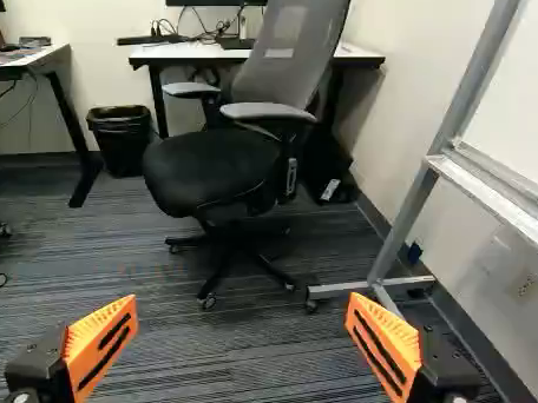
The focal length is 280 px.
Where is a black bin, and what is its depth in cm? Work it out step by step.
Position in the image: (122, 129)
Opposite edges: (118, 106), (122, 175)
Apparent span = √((122 - 118)² + (175 - 106)²) = 69 px
True span ≈ 44.7 cm
Distance = focal length × true span / apparent span = 280 × 44.7 / 69 = 181.4 cm
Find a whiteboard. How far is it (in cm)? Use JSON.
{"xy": [536, 123], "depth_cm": 53.0}
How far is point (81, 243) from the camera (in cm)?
143.9
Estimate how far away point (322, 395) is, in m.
0.904
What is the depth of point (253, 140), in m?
1.062
